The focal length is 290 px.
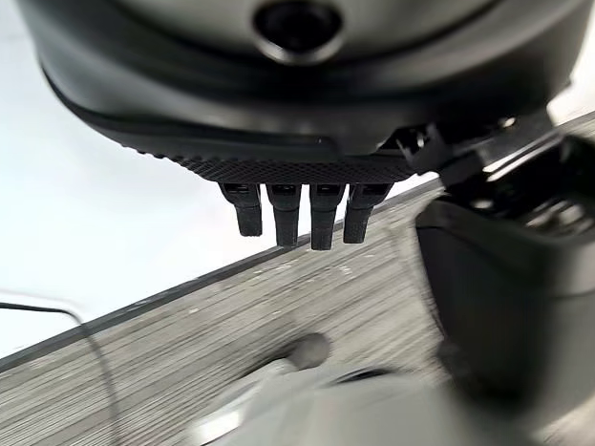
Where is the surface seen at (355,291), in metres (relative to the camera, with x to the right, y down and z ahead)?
(0.129, 0.154, 0.636)

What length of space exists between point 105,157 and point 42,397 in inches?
17.61

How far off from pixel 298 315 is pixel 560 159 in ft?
1.90

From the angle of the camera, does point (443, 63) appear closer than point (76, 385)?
Yes

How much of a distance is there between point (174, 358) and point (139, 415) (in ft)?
0.33

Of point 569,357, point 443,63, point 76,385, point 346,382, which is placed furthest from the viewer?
point 76,385

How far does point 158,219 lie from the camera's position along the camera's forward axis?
16.54 inches

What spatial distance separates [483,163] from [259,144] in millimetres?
46

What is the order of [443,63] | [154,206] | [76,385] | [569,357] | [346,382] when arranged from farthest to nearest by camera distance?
[76,385] → [154,206] → [346,382] → [569,357] → [443,63]

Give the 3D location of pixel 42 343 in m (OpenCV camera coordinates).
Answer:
(-0.429, 0.203, 0.502)

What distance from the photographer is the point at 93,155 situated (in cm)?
32.5

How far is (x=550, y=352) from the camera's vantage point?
0.07 m

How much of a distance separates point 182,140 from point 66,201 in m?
0.37

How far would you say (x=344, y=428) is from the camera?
0.12 meters

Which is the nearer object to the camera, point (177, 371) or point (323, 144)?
point (323, 144)

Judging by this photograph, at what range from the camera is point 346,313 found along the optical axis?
619mm

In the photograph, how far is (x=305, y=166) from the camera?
0.266ft

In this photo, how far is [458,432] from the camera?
9.1 cm

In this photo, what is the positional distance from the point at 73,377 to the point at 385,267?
2.060 feet

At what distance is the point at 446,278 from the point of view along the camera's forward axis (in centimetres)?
8.3

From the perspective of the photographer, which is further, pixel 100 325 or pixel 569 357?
pixel 100 325

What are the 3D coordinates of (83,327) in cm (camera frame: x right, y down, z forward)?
(-36.5, 17.8, 51.0)

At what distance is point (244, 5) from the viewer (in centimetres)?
4.3
